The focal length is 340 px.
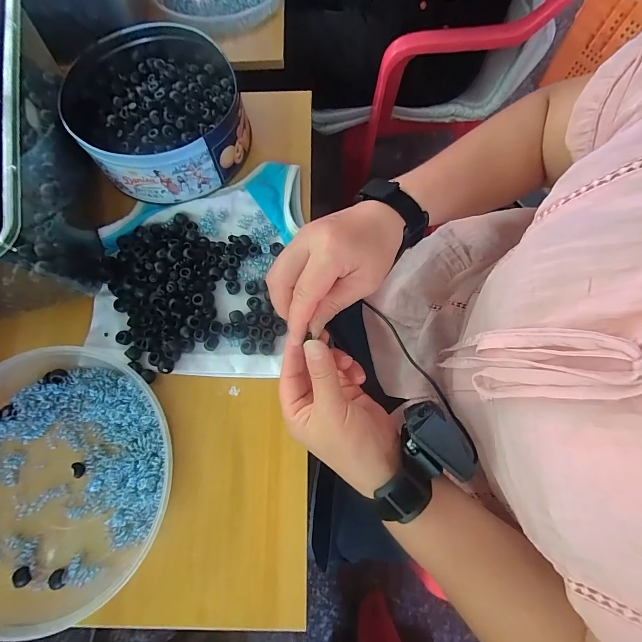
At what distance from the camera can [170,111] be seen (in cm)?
37.3

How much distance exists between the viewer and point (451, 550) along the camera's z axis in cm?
26.3

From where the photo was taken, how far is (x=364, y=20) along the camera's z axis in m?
0.571

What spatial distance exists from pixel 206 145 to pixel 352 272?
21.8cm

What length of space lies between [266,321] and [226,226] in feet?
0.425

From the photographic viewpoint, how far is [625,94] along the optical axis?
0.241 metres

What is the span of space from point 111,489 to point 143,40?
495 mm

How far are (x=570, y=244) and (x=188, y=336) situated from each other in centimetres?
33.6

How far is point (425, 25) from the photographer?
52.9 cm

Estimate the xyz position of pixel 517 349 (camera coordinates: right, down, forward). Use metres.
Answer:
(0.136, 0.020, 0.235)

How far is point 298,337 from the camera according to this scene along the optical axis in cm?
27.9

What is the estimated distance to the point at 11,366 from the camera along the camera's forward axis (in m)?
0.322

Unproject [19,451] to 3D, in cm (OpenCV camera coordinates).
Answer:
(-29.7, 12.9, 33.5)

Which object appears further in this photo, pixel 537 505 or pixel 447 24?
pixel 447 24

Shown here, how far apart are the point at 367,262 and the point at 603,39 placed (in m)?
1.087

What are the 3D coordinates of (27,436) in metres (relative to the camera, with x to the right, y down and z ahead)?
(-0.289, 0.114, 0.335)

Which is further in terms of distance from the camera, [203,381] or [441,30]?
[441,30]

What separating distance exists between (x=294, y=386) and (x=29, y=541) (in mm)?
289

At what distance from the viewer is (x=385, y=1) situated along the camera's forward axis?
0.530m

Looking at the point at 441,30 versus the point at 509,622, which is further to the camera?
the point at 441,30

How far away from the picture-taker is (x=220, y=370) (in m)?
0.355

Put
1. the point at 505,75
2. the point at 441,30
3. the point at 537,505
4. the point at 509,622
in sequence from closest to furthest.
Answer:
the point at 537,505 → the point at 509,622 → the point at 441,30 → the point at 505,75

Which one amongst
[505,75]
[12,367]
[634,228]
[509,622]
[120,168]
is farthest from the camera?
[505,75]
